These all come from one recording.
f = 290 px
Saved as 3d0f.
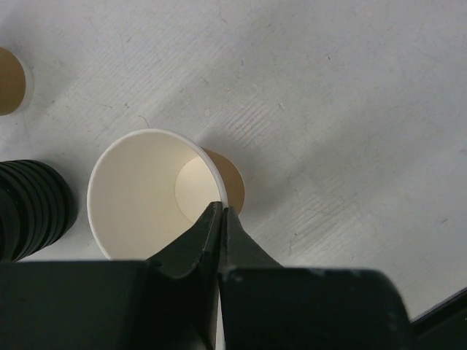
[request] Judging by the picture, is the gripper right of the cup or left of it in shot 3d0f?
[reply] Right.
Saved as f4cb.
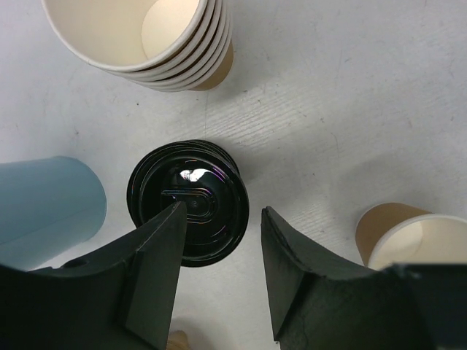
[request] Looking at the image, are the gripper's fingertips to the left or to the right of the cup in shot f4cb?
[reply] Left.
